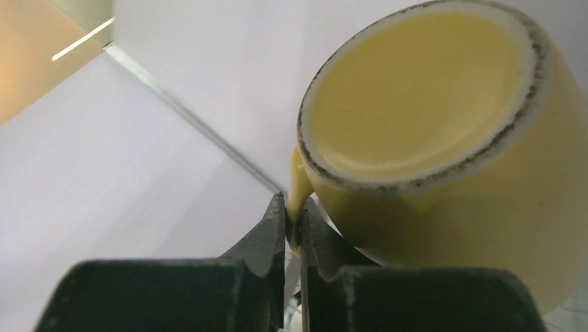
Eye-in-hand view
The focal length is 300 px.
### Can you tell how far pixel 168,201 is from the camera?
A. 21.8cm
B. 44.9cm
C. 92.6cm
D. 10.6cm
C

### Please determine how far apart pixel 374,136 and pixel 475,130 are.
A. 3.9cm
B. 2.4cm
B

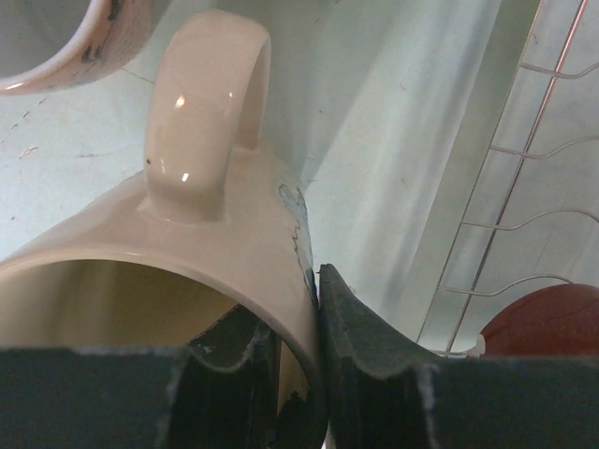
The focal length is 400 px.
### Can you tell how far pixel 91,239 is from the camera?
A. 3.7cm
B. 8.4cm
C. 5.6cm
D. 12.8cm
B

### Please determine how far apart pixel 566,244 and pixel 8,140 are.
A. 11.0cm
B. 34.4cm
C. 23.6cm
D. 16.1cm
B

